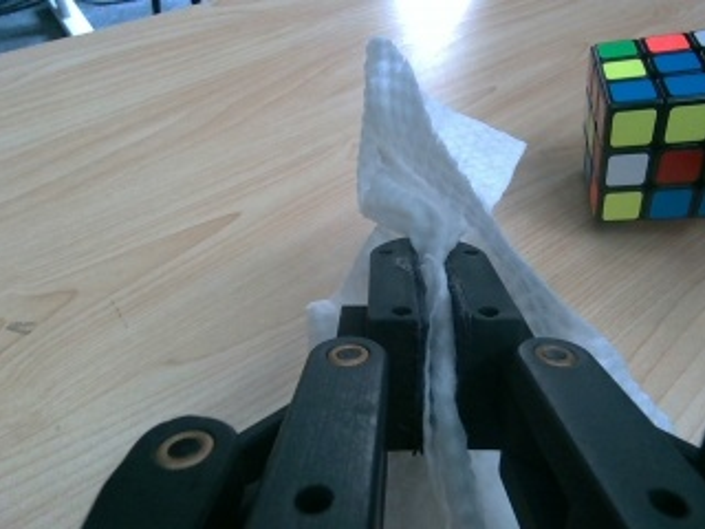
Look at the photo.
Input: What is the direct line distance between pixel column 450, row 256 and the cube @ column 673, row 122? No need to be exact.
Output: 13 centimeters
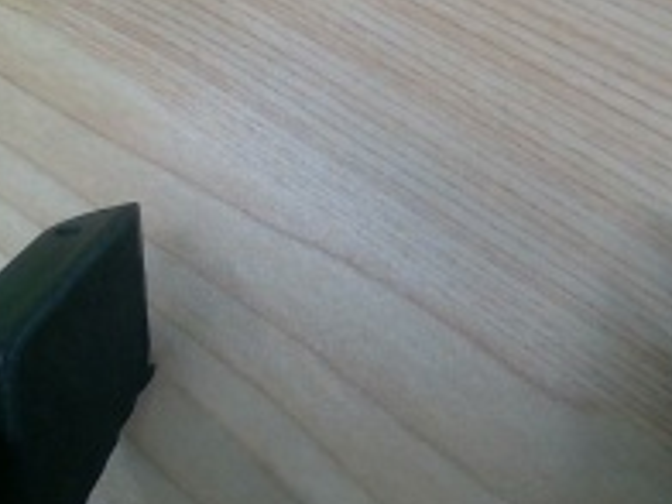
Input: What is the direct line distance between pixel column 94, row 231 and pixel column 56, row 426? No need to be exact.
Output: 2 centimeters
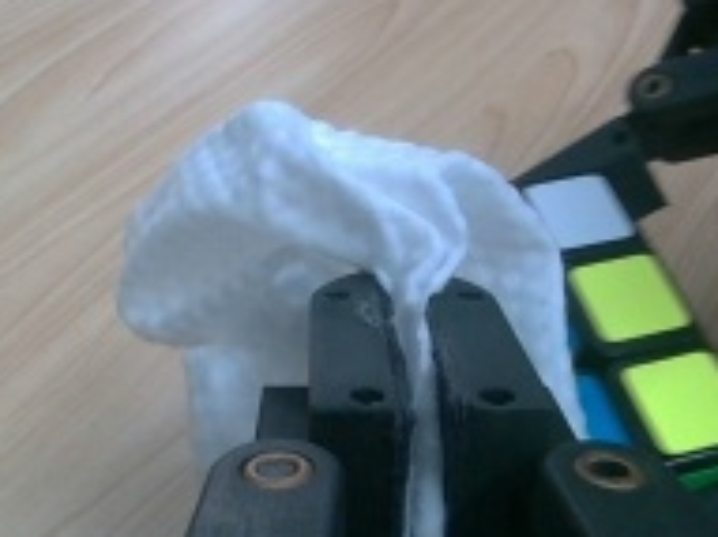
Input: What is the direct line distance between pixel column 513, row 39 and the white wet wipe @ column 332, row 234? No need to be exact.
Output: 22 centimeters
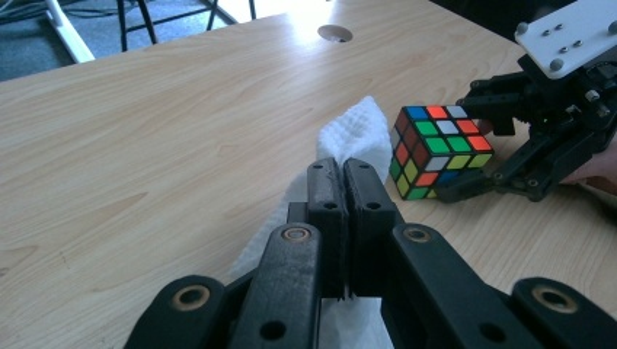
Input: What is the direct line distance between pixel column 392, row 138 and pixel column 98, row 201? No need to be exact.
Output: 24 centimeters
